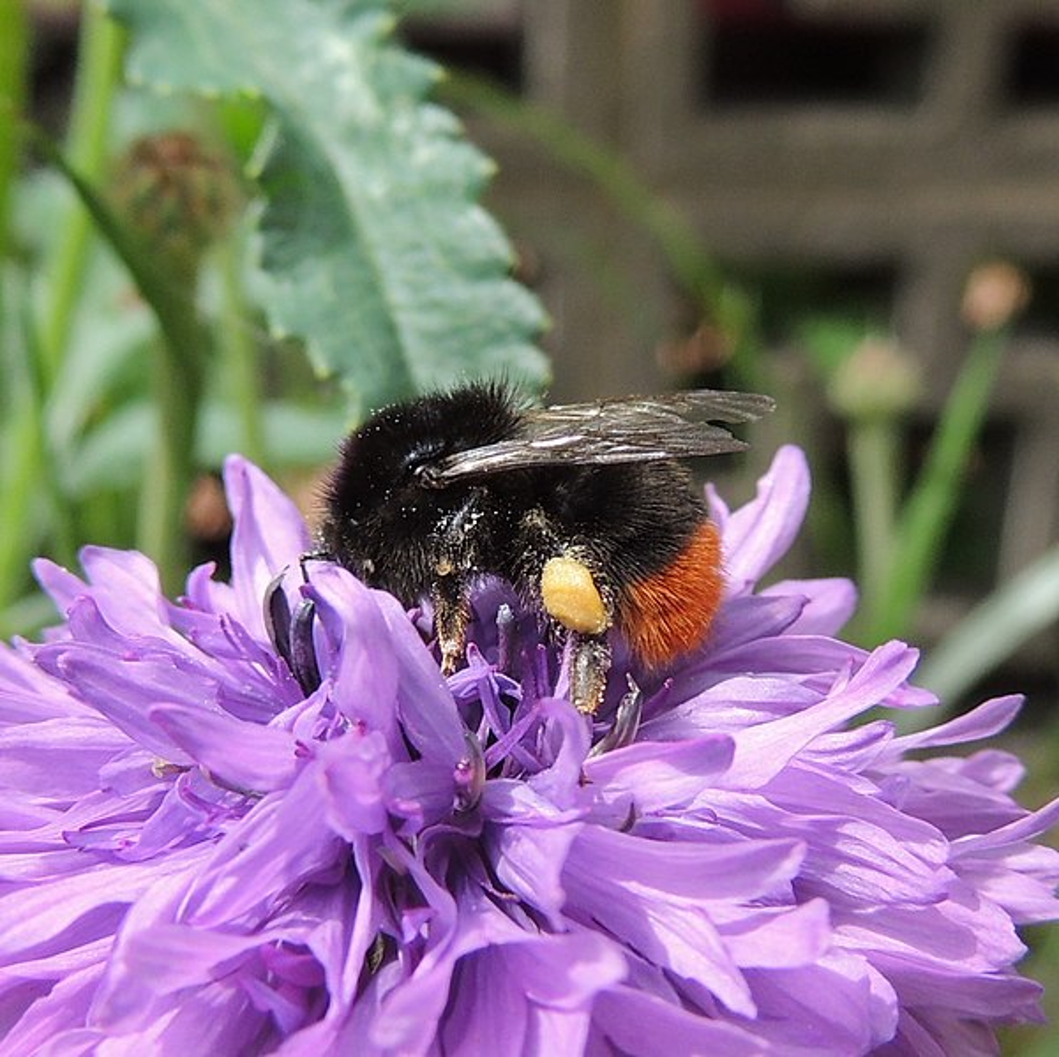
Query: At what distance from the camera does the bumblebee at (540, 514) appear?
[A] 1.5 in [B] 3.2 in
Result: B
